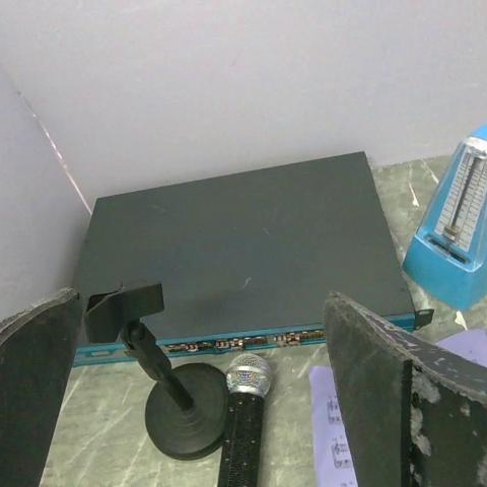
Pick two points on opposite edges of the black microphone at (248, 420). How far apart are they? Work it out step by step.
True size ~ 3.7 cm
Opposite edges: (227, 419), (262, 422)
Size in pixels = sqrt((262 - 227)**2 + (422 - 419)**2) = 35 px
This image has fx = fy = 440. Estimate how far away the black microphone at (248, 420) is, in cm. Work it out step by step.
Distance from the camera = focal length * true size / size in pixels = 440 * 3.7 / 35 = 46.5 cm
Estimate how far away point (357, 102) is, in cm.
62.5
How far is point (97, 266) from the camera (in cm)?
63.9
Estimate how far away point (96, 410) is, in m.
0.539
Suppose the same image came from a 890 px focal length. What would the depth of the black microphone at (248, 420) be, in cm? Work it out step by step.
Distance from the camera = focal length * true size / size in pixels = 890 * 3.7 / 35 = 94.1 cm
